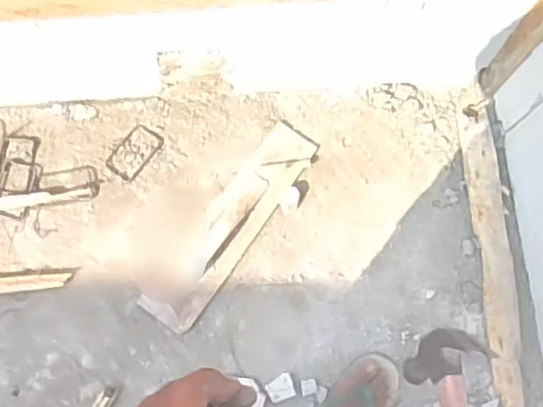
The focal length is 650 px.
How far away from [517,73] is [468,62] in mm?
143

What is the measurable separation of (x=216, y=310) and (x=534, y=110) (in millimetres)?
754

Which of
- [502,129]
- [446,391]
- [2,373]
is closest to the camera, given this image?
[446,391]

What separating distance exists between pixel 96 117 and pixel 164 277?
0.390 metres

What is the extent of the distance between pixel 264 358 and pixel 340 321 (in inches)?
6.94

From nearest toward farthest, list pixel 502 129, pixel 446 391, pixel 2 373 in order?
pixel 446 391, pixel 2 373, pixel 502 129

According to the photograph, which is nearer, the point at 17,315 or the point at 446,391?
the point at 446,391

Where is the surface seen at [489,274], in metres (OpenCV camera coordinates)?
(0.455, 0.148, 1.372)

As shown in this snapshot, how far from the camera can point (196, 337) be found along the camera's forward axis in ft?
4.390

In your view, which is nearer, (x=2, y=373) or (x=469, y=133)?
(x=2, y=373)

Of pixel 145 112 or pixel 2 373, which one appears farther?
pixel 145 112

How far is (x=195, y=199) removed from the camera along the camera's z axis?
1.404 m

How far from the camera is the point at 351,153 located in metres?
1.439

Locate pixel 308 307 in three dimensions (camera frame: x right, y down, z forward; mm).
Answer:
(76, 215, 1359)

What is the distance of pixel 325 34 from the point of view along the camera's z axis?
143.4 cm

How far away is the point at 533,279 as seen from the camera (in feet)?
4.471

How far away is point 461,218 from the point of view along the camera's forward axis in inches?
55.25

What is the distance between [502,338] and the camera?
1329 millimetres

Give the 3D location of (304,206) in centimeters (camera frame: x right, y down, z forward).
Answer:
(7.1, 0.7, 140.0)

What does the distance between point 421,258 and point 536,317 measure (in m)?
0.257

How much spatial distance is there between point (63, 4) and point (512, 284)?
3.359ft

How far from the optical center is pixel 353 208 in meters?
1.405

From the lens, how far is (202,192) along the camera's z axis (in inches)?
55.52
